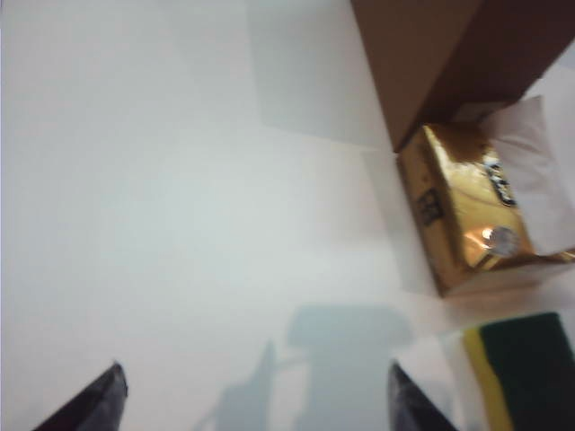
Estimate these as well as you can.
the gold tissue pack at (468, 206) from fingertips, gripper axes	13.6 cm to the right / 6.2 cm down / 20.7 cm forward
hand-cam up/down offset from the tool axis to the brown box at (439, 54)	3.8 cm up
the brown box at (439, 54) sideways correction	11.1 cm to the right
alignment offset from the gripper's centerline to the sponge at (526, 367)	17.2 cm to the right / 15.4 cm down
